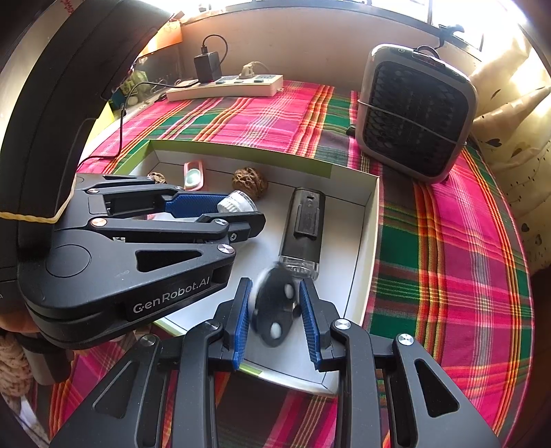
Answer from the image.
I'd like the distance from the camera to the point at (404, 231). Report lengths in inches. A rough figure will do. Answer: Approximately 6 inches.
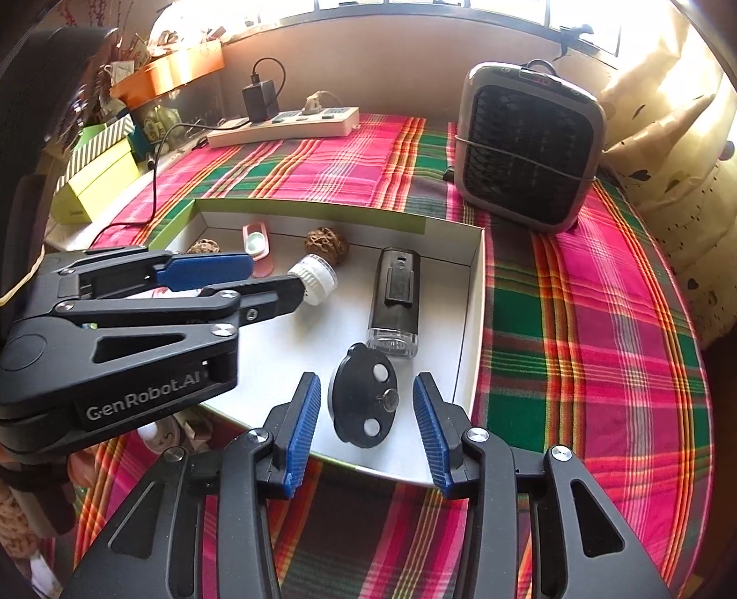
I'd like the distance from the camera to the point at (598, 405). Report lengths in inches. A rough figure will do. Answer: Approximately 5 inches.
